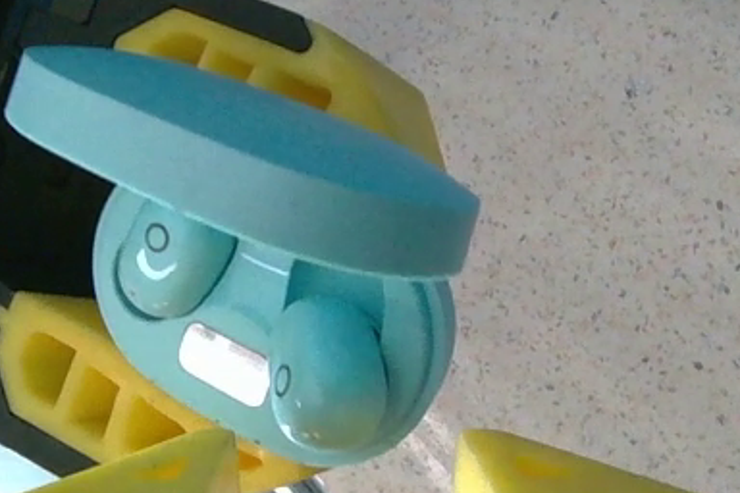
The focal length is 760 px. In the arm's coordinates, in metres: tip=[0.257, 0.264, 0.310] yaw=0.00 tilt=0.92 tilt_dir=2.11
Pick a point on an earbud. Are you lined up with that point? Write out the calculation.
Earbud: pixel (328, 376)
Going straight down, the gripper lands at: (727, 424)
Error right in the picture ≈ -0.005 m
Error up in the picture ≈ 0.011 m
Picture right, in the arm's axes = (cos(yaw), sin(yaw)) = (cos(0.00), sin(0.00)) = (1.000, 0.000)
Picture up, in the arm's axes = (-sin(yaw), cos(yaw)) = (0.000, 1.000)
Move = error right × picture right + error up × picture up = -0.005 × (1.000, 0.000) + 0.011 × (0.000, 1.000) = (-0.005, 0.011) m
Goal = tip + move = (0.257, 0.264) + (-0.005, 0.011) = (0.252, 0.275) m
Length of the move = √((-0.005)² + 0.011²) = 0.012 m
Lined up (within 0.02 m)? 0.012 < 0.02, so yes
